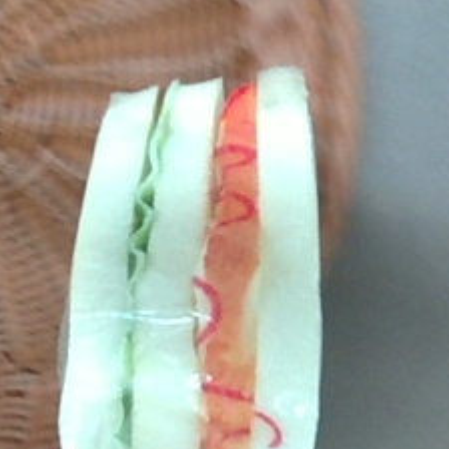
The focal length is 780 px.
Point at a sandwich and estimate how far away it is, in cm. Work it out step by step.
Location: (191, 419)
Endpoints: (58, 428), (315, 438)
Span in the image = √((315 − 58)² + (438 − 428)²) = 257 px
Physical span ≈ 4.8 cm
Distance = focal length × physical span / span in the image = 780 × 4.8 / 257 = 14.6 cm
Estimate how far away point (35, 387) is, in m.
0.311
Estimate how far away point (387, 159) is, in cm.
28.7
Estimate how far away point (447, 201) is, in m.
0.289
